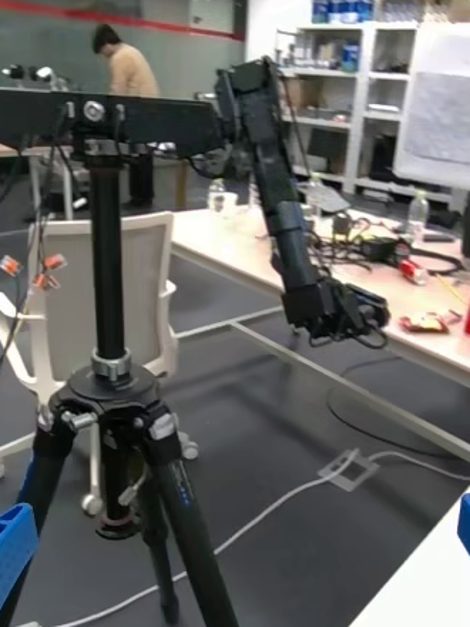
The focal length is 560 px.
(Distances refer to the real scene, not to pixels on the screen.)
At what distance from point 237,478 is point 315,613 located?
620mm

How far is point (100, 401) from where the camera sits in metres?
0.61

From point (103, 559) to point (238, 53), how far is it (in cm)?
798.0

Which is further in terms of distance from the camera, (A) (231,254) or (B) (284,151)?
(A) (231,254)

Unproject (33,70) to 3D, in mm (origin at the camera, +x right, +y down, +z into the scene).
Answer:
(-1775, -2133, 5139)

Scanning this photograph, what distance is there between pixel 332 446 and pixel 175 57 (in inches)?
267.96

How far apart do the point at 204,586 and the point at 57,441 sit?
0.24 metres

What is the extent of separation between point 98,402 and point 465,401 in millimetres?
2361

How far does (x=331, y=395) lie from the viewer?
2560mm

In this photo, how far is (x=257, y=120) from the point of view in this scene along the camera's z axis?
56.2 cm

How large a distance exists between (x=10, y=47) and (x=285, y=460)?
240.61 inches

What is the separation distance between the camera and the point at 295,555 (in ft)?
5.41

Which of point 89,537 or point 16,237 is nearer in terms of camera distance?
point 89,537

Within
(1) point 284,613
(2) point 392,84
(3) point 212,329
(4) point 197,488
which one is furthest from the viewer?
(2) point 392,84

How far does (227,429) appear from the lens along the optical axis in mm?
2280

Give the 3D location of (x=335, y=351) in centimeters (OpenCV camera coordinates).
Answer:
(55.7, 21.3, 307.7)

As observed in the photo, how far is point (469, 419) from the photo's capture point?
2.45m

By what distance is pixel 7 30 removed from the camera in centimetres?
634.1

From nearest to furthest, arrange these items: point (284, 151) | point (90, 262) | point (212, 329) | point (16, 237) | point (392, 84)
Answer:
point (284, 151)
point (90, 262)
point (212, 329)
point (16, 237)
point (392, 84)

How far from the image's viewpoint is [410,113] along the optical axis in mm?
6048

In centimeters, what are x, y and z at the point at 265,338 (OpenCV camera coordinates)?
(15.0, 12.5, 272.3)

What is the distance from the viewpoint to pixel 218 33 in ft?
26.55

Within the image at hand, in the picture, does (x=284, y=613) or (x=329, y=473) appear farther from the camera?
(x=329, y=473)
